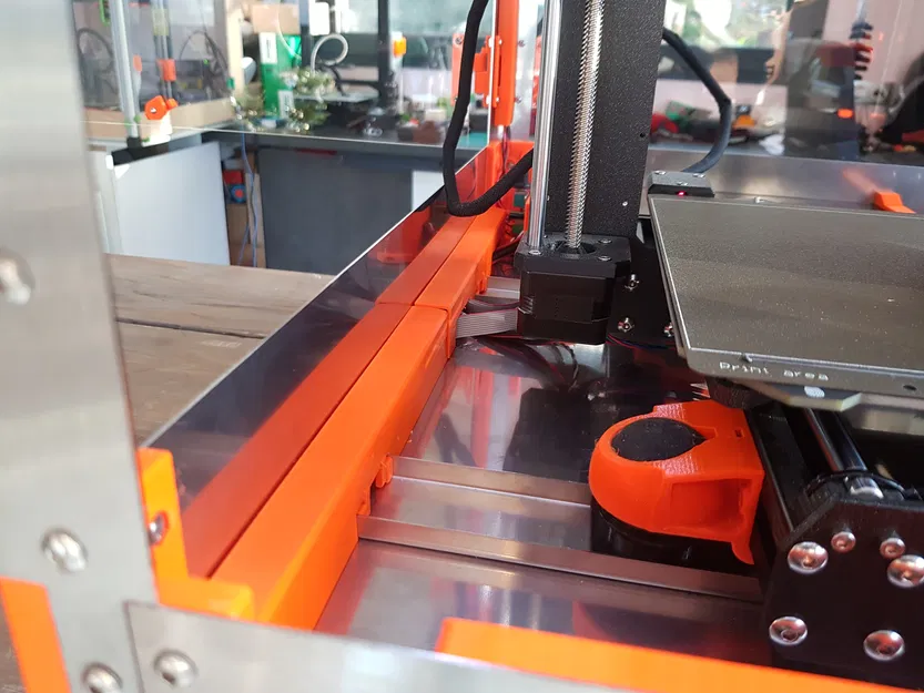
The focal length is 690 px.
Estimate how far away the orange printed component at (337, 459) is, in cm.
28.1
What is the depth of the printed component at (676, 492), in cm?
24.5
